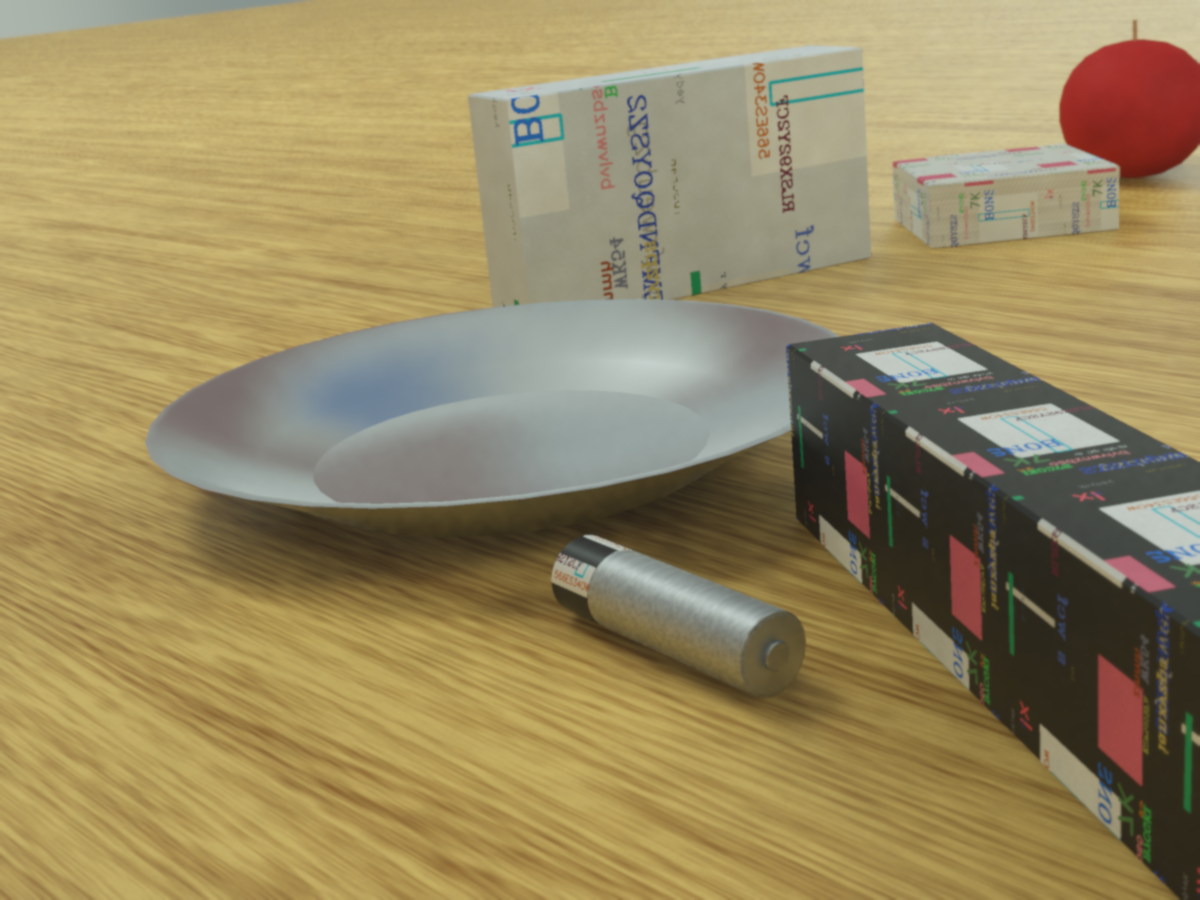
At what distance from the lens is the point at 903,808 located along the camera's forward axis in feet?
0.929

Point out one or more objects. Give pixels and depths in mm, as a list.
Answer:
- battery (681,615): 335 mm

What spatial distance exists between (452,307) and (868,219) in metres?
0.186

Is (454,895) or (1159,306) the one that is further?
(1159,306)

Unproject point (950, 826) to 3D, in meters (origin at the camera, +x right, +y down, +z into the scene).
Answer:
(0.060, 0.064, 0.276)

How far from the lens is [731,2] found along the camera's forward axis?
9.089 ft

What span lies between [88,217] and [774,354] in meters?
0.686

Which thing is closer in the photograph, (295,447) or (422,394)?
(295,447)

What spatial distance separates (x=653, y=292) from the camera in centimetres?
66.7

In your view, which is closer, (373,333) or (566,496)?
(566,496)

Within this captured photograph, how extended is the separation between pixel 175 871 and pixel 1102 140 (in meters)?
0.661

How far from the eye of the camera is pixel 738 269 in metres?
0.684

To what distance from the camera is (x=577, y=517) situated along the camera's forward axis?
42.6 centimetres

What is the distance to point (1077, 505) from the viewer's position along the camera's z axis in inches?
11.11

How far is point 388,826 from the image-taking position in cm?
29.4

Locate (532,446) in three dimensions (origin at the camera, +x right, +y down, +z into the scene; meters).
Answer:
(-0.020, -0.001, 0.488)

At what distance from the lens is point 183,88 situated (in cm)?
207.6

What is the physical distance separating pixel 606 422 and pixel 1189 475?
0.238 m
